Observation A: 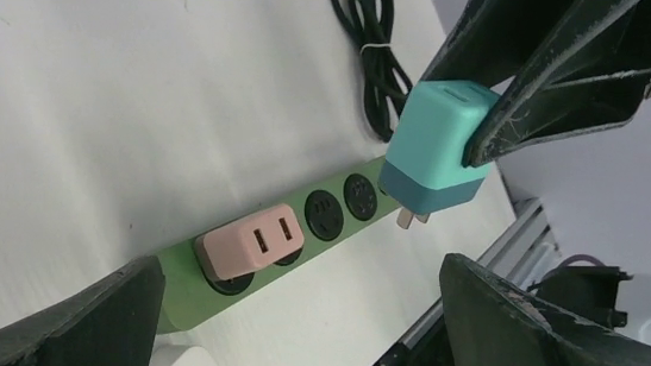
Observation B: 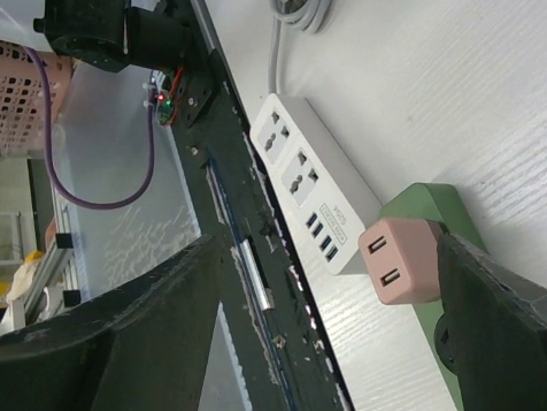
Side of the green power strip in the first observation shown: left.
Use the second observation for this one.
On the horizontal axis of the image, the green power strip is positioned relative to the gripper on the right.
